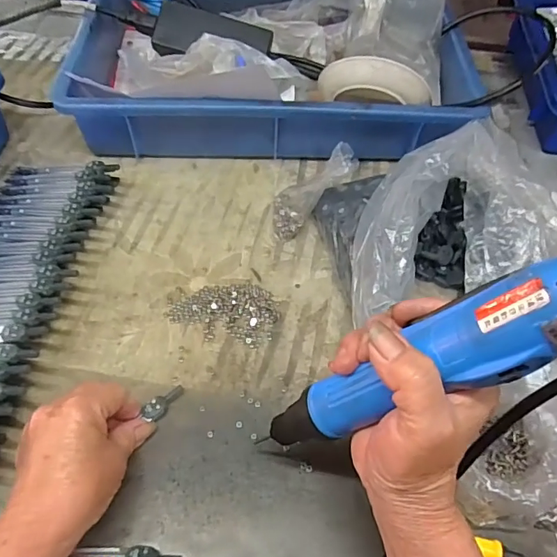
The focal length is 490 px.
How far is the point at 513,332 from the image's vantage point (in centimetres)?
20.1

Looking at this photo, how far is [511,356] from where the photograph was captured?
204 millimetres

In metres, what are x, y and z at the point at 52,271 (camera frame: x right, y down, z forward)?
(-0.188, -0.006, 0.407)

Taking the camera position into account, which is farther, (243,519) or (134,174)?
(134,174)

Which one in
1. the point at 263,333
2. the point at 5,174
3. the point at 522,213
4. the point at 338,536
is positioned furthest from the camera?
the point at 5,174

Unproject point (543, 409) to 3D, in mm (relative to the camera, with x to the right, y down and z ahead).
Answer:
(193, 95, 357)

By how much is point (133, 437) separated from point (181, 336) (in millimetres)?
95

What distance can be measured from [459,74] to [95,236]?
0.420m

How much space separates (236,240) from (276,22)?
266mm

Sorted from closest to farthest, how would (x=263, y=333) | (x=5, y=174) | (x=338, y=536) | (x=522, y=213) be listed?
(x=338, y=536), (x=522, y=213), (x=263, y=333), (x=5, y=174)

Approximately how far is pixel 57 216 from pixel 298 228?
223mm

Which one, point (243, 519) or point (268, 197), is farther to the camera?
point (268, 197)

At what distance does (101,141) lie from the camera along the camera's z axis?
50.9cm

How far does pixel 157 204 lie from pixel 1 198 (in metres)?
0.148

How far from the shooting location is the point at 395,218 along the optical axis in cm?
39.8

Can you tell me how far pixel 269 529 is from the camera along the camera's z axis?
12.89 inches

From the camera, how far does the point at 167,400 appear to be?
0.371 m

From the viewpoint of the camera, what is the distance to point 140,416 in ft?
1.177

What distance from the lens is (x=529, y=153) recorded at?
562 millimetres

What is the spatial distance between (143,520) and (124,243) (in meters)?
0.248

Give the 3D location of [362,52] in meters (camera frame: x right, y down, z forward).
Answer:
(0.088, -0.236, 0.510)

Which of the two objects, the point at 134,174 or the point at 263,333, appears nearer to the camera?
the point at 263,333

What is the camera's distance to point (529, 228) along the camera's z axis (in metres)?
0.361
